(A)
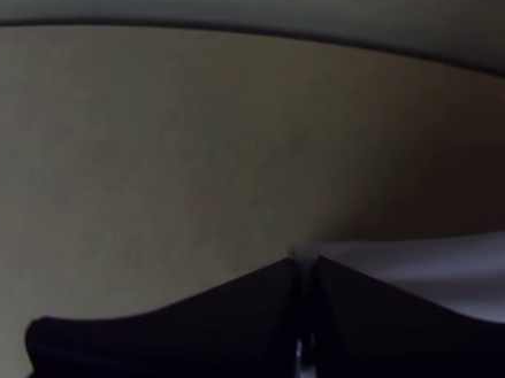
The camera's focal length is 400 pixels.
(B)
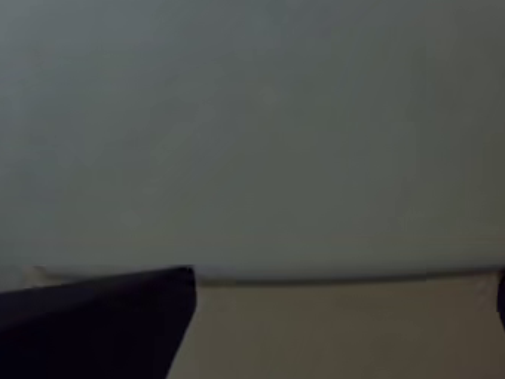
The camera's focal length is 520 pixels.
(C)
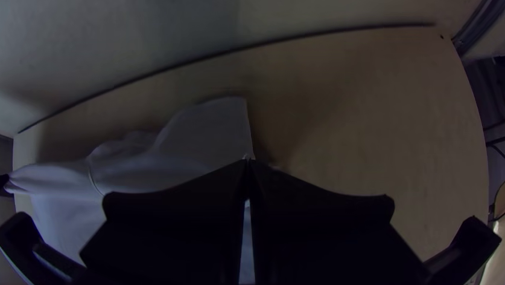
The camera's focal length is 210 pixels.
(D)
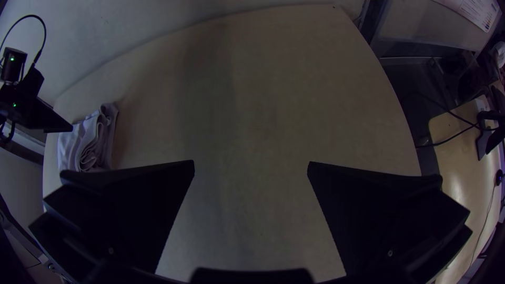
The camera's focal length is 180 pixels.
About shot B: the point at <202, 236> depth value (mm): 614
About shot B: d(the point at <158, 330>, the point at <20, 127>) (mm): 492
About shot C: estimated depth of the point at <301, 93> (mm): 204
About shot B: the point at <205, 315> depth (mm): 613
